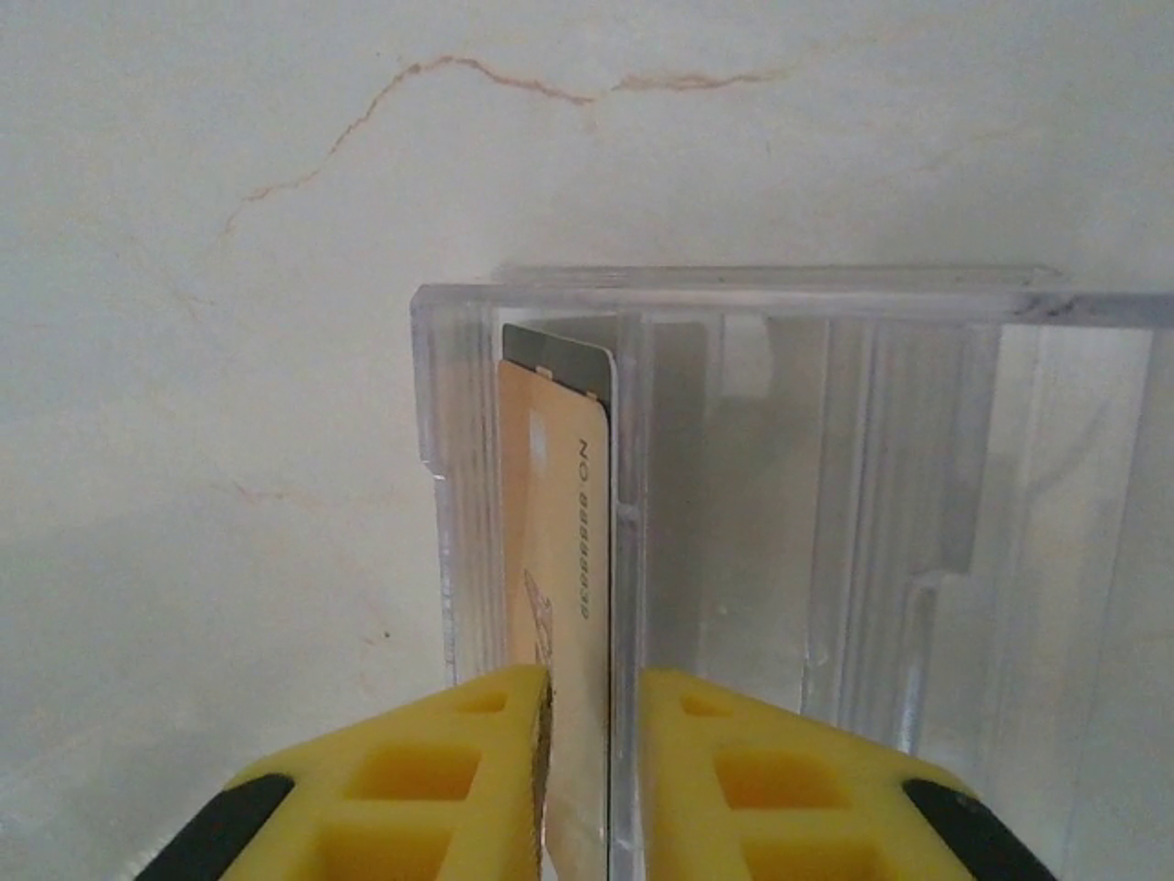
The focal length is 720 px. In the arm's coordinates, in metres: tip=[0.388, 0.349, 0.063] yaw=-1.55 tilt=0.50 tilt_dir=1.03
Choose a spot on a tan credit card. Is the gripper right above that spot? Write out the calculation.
Tan credit card: pixel (560, 551)
Spot straight below the gripper: (624, 661)
Gap right in the picture ≈ -0.015 m
Gap up in the picture ≈ 0.011 m
Picture right, in the arm's axes = (cos(yaw), sin(yaw)) = (cos(-1.55), sin(-1.55)) = (0.021, -1.000)
Picture up, in the arm's axes = (-sin(yaw), cos(yaw)) = (1.000, 0.021)
Move = gap right * picture right + gap up * picture up = -0.015 * (0.021, -1.000) + 0.011 * (1.000, 0.021) = (0.011, 0.015) m
New position = tip + move = (0.388, 0.349) + (0.011, 0.015) = (0.399, 0.364) m
Length of the move = sqrt(0.011^2 + 0.015^2) = 0.019 m
Lined up (within 0.02 m)? 0.019 < 0.02, so yes
